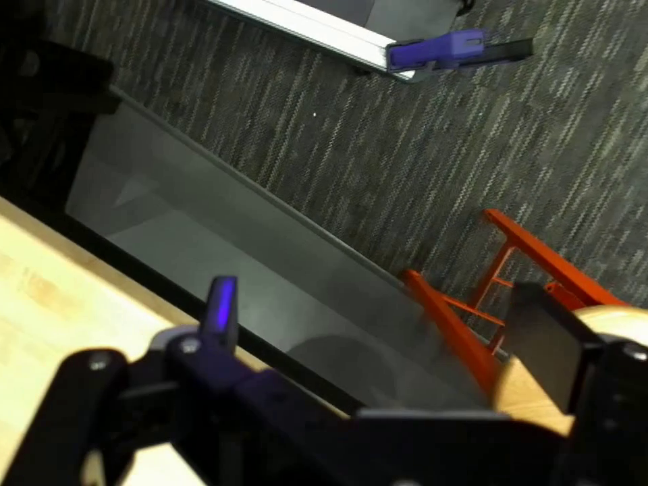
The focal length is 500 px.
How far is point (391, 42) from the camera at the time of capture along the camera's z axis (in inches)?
18.54

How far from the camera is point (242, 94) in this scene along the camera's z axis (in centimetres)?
134.4

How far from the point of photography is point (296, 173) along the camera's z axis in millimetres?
1384

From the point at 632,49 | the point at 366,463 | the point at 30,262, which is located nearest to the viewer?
the point at 366,463

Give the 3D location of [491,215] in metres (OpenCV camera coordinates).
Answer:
(0.443, -0.073, 1.360)

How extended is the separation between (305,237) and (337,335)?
0.997 ft

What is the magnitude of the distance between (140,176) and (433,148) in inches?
32.07

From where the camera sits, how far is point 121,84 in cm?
134.5

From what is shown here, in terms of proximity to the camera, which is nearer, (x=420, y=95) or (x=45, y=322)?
(x=45, y=322)

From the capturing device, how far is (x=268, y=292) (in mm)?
1425

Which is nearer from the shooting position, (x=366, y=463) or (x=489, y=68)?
(x=366, y=463)

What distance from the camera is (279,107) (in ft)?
4.427

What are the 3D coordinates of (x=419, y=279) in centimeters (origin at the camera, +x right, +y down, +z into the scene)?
(25.5, 9.9, 136.0)

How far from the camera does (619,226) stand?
4.669ft

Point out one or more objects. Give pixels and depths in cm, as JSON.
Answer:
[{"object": "orange-legged stool", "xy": [641, 330], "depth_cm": 78.9}]

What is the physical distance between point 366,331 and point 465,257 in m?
0.350

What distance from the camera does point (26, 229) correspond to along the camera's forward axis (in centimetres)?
43.4

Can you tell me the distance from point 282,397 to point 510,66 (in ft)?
4.637
